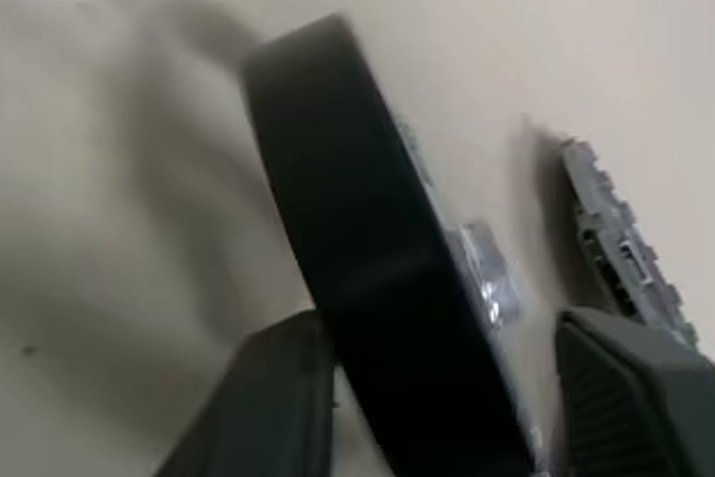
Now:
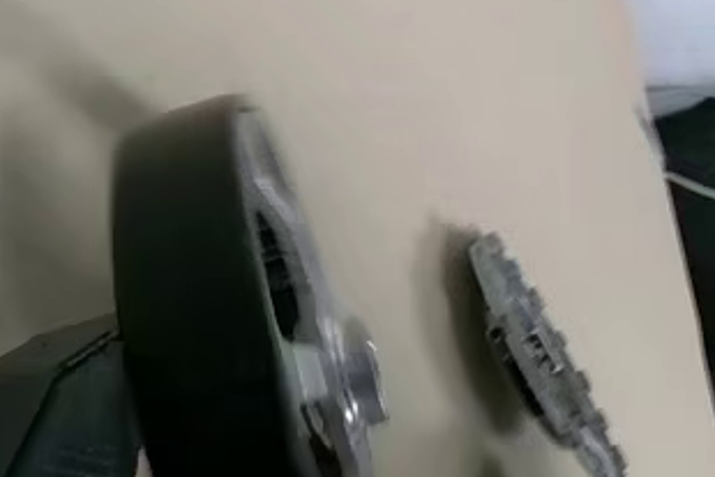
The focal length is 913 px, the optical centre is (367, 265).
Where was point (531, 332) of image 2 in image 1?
[623, 243]
